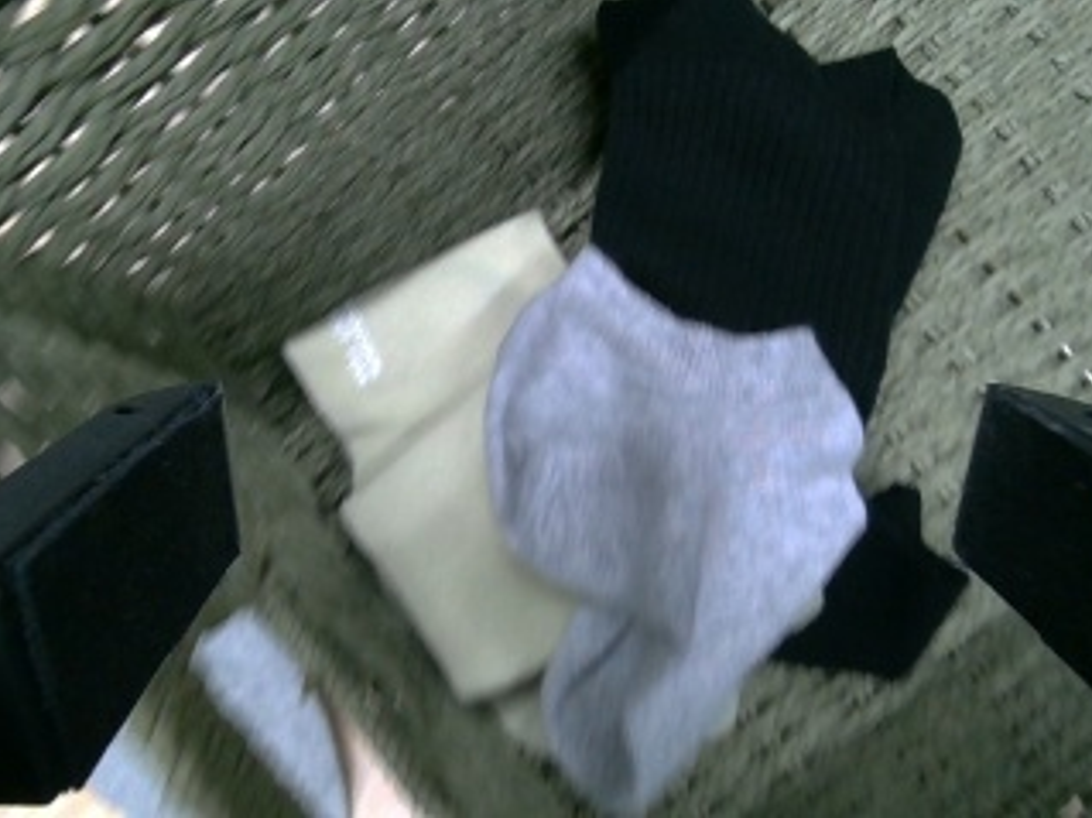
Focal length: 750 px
[request] Estimate depth: the grey sock @ x=676, y=426. Measure in metres. No need to be exact.
[reply] ~0.15 m
[request] The grey sock @ x=676, y=426 width (metres)? No need to be exact.
[reply] ~0.08 m
